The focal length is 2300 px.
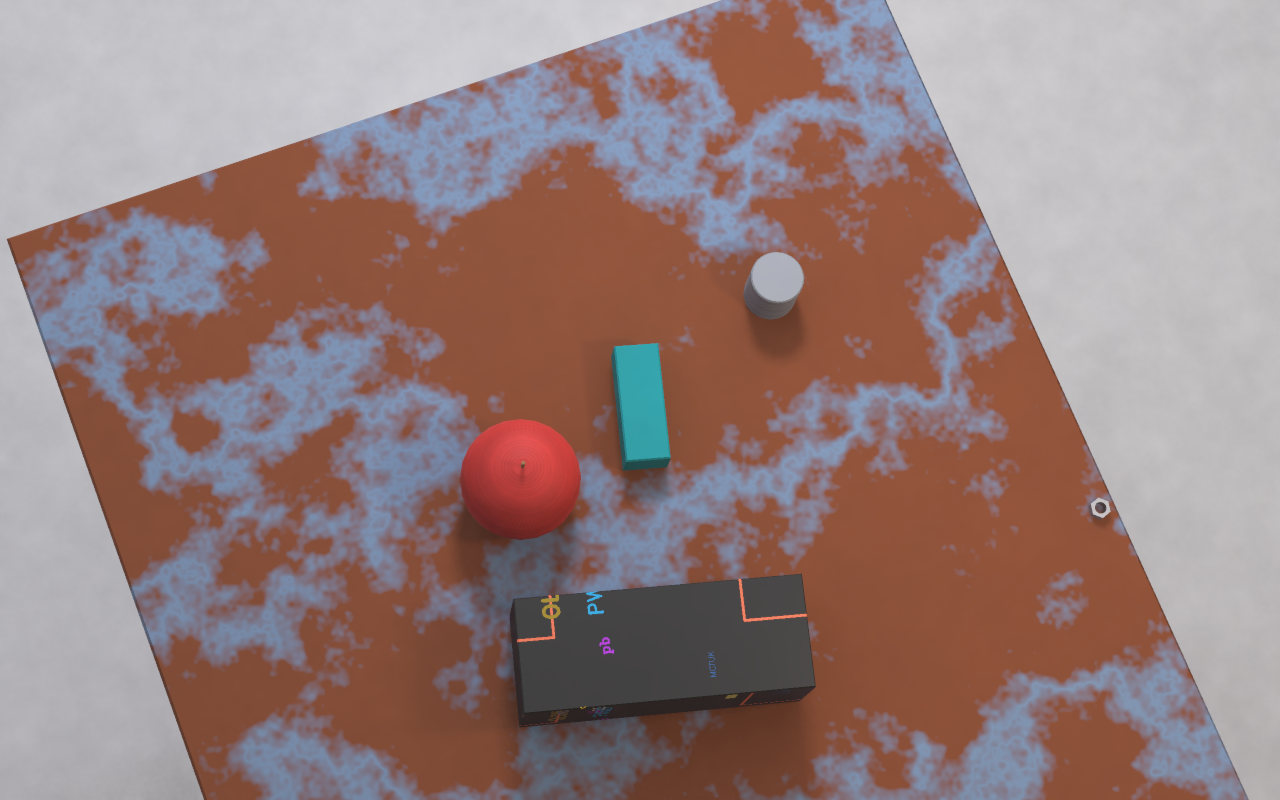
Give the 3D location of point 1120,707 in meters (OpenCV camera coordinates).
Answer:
(0.333, 0.213, 1.592)

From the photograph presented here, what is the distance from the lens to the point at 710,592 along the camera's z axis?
151.5 centimetres

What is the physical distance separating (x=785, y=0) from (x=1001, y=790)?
23.50 inches

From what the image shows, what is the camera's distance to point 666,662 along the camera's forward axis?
1500mm

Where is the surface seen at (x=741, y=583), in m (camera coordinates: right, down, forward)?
(0.067, 0.121, 1.519)

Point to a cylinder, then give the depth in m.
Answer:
(773, 285), 1.607 m

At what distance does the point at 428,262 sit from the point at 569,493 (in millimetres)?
212

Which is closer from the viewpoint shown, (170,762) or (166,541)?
(166,541)

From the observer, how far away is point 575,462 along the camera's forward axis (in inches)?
60.90

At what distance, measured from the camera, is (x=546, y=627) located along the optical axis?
59.02 inches

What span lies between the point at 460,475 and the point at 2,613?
2.873 ft

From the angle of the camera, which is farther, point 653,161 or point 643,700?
point 653,161

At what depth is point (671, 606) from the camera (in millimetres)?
1510

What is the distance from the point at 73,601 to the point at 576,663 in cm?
92.1

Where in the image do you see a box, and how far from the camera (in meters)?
(661, 650), 1.502 meters

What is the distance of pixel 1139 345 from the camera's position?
2.43 m

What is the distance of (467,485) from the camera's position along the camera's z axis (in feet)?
5.04

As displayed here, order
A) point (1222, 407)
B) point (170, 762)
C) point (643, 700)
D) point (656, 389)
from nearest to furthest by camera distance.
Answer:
point (643, 700) → point (656, 389) → point (170, 762) → point (1222, 407)

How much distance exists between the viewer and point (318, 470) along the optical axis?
1584mm
